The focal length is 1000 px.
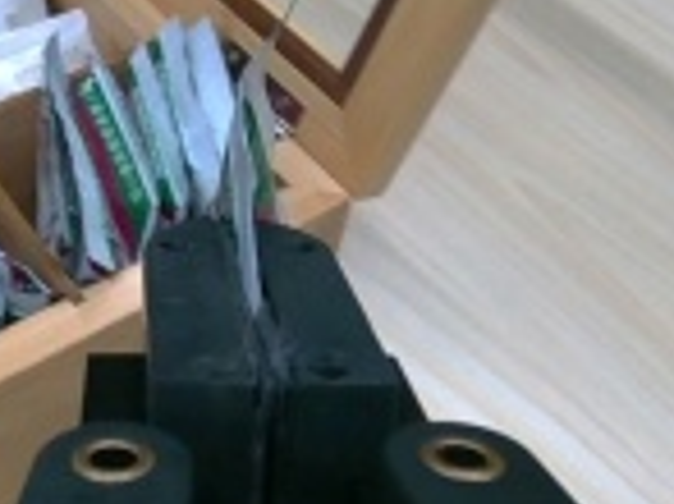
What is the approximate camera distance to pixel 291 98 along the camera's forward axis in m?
0.287

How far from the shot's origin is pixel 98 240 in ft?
0.794

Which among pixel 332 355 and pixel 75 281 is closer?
pixel 332 355

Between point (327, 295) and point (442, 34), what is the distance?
0.171 metres

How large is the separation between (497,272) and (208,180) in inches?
5.80

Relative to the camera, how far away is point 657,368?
0.353 metres

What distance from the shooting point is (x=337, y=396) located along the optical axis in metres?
0.078

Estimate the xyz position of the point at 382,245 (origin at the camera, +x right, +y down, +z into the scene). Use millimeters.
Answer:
(15, -3, 366)

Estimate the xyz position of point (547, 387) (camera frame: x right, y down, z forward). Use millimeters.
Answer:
(65, 43, 340)

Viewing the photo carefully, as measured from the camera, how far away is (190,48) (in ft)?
0.933

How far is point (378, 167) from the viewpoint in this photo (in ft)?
0.901

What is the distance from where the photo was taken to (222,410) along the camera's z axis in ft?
0.257

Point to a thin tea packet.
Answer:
(249, 144)

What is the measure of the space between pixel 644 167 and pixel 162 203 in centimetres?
23.0

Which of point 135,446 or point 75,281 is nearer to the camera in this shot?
point 135,446

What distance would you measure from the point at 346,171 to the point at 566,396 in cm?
11.4

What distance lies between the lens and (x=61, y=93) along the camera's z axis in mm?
265

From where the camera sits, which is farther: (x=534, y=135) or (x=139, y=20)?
(x=534, y=135)
